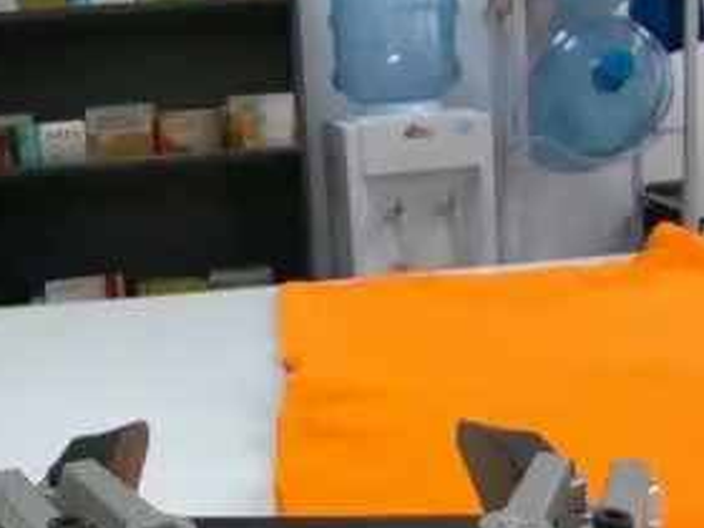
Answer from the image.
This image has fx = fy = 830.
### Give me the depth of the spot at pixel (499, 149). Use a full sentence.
By my estimate, the spot at pixel (499, 149) is 6.1ft from the camera.

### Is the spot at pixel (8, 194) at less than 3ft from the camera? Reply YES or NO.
NO

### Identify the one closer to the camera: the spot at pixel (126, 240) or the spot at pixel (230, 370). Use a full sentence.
Between the spot at pixel (126, 240) and the spot at pixel (230, 370), the lens is nearest to the spot at pixel (230, 370).

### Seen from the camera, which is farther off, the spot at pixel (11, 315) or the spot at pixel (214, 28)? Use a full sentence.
In this photo, of the spot at pixel (11, 315) and the spot at pixel (214, 28), the more distant one is the spot at pixel (214, 28).

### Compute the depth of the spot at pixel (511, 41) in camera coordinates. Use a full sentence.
The spot at pixel (511, 41) appears at a camera distance of 5.6ft.

